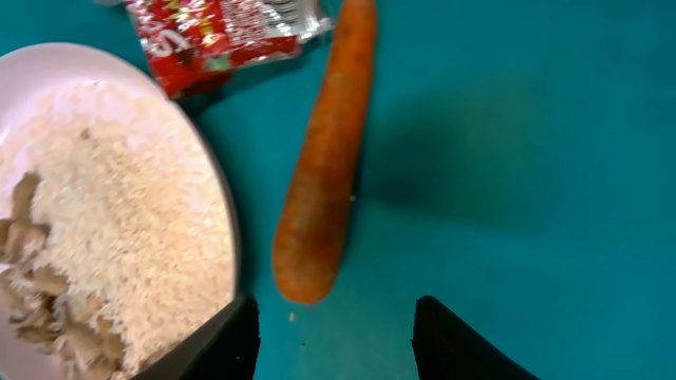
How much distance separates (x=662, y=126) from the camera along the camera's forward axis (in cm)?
12.1

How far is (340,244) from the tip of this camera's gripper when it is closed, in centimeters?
4.1

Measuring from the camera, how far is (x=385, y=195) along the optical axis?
14.6 cm

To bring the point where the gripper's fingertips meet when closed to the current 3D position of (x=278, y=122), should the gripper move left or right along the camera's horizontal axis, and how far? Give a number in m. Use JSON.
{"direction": "left", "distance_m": 0.025}

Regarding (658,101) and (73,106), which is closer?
(658,101)

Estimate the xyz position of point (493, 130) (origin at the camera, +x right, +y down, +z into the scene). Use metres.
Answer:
(0.062, -0.023, 0.134)

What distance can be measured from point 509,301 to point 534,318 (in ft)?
0.038

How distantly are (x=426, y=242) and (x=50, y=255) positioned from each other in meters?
0.191

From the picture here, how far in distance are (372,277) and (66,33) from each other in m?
0.199

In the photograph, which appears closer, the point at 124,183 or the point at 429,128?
the point at 429,128

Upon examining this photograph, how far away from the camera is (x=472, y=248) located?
0.458 feet

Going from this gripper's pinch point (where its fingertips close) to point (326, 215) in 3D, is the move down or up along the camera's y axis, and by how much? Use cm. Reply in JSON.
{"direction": "up", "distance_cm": 2.5}

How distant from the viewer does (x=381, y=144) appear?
0.144 meters

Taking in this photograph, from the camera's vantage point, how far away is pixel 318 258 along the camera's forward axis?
12.8cm

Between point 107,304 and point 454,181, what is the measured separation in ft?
0.591

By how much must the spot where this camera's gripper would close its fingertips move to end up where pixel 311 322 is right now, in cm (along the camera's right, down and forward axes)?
(-1.1, 2.8, 6.5)

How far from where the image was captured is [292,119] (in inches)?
6.00

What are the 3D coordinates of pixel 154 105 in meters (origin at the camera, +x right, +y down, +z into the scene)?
(-0.084, -0.039, 0.158)

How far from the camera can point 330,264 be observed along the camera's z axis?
13.1 centimetres

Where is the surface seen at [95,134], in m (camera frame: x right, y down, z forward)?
(-0.121, -0.027, 0.172)

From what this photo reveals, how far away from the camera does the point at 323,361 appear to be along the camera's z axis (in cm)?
16.0

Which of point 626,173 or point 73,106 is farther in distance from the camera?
point 73,106

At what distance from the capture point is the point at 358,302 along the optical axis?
15.3cm

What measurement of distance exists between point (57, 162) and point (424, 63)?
0.189 metres

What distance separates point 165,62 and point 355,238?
104 millimetres
